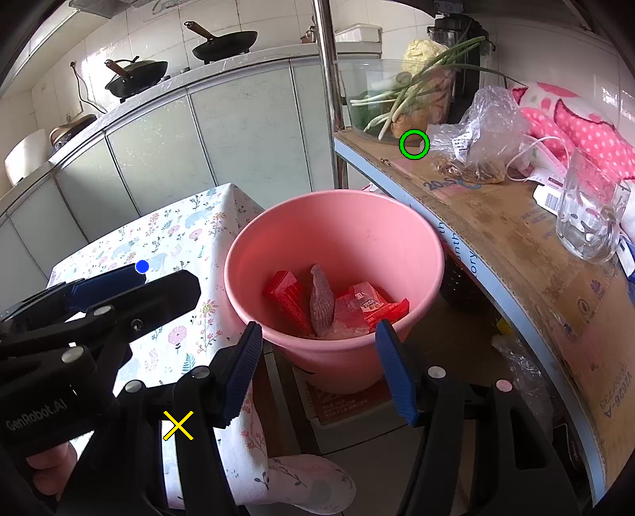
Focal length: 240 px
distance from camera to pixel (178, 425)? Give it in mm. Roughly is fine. 48 millimetres.
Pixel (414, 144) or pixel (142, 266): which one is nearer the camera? Pixel (142, 266).
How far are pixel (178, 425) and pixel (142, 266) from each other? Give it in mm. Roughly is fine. 327 millimetres.
